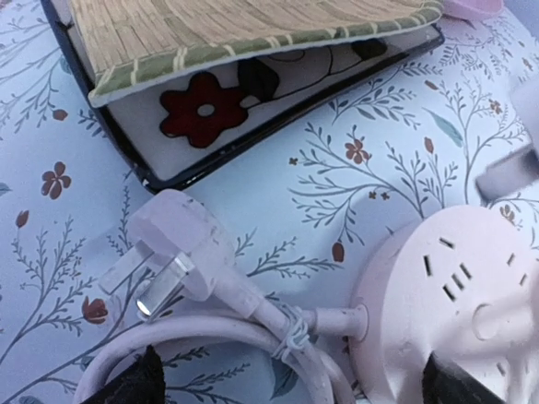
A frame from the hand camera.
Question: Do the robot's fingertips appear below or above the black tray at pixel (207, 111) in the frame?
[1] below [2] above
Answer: [1] below

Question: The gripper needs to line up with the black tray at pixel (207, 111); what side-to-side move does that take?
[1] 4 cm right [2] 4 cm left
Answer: [2] 4 cm left

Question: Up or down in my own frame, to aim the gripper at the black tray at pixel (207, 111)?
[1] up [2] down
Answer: [1] up

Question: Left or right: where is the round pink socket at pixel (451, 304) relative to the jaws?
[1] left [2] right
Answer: [2] right

